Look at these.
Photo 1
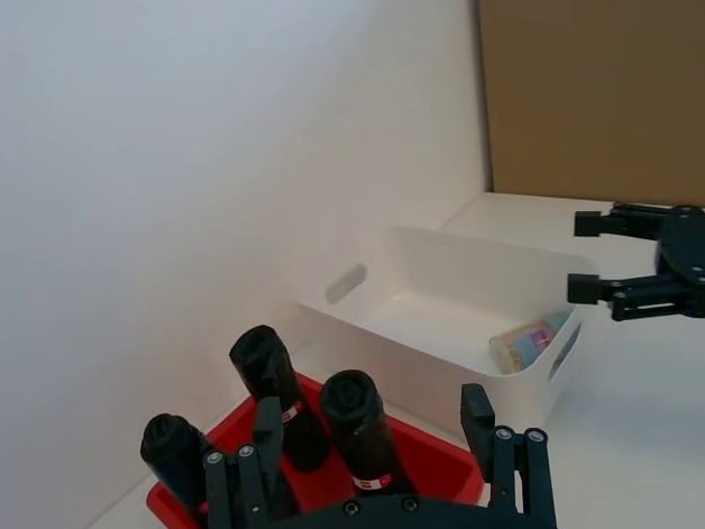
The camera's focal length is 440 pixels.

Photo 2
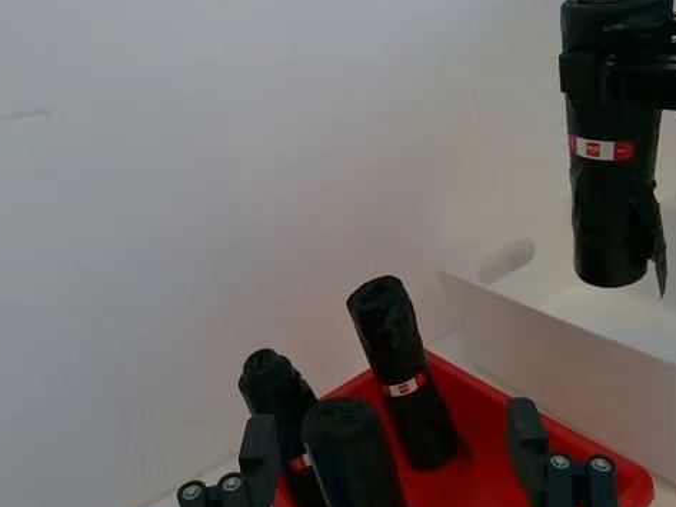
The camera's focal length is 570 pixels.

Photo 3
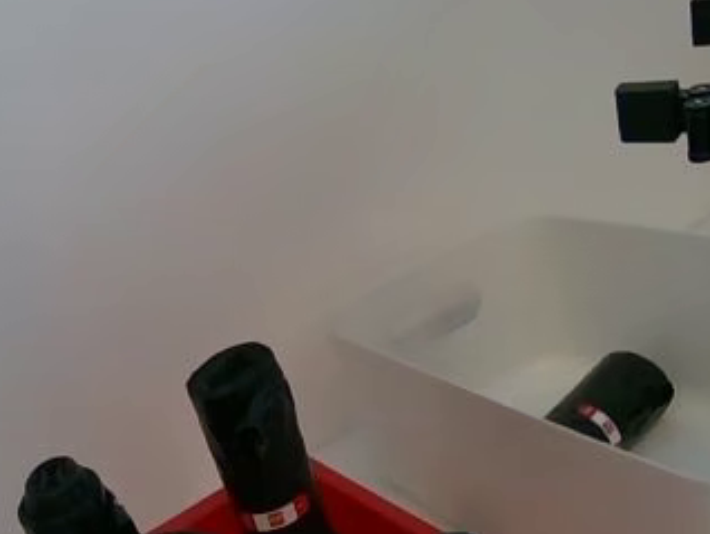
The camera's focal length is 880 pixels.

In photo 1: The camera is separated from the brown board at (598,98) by 27 inches.
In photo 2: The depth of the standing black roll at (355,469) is 11 inches.
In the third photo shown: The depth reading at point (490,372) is 25 inches.
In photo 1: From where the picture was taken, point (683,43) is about 23 inches away.
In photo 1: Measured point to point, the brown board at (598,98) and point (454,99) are 9 inches apart.
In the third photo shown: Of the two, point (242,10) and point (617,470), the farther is point (242,10).
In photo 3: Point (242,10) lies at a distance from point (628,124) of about 12 inches.
